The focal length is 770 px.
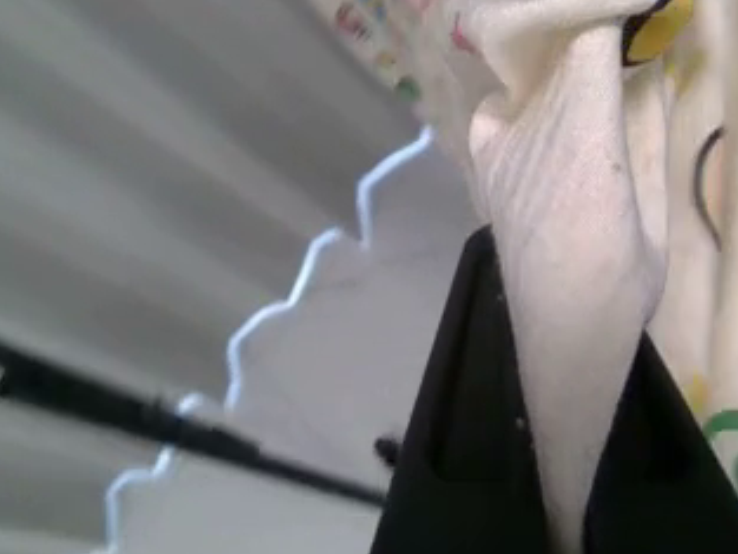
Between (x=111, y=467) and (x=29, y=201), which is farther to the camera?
(x=111, y=467)

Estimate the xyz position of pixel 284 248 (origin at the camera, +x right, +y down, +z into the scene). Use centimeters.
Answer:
(-15.9, -5.5, 153.0)

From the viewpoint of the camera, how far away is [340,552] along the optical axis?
4.174 feet

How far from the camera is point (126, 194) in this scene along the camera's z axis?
1289 mm

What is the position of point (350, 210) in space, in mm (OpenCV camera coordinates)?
(-32, -130, 1532)

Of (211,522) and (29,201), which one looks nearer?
(29,201)

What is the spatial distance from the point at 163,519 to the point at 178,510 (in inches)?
1.54

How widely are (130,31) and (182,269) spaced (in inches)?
17.41

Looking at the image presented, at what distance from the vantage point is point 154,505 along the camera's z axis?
156.1 cm

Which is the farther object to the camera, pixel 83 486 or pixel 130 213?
pixel 83 486

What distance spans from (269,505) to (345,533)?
0.179 metres

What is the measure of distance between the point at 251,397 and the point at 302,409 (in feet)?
0.448

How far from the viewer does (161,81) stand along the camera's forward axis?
3.995 feet

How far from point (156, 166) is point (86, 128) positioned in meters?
0.131

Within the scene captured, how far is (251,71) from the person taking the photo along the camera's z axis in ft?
4.279

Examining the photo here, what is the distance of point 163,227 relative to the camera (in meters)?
1.358

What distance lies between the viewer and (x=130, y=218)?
1.315 meters

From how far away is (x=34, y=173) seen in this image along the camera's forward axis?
3.906 feet

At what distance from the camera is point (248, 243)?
1474 mm

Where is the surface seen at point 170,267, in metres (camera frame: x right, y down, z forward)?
(-0.345, -0.017, 1.414)

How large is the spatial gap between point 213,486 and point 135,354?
0.290 meters
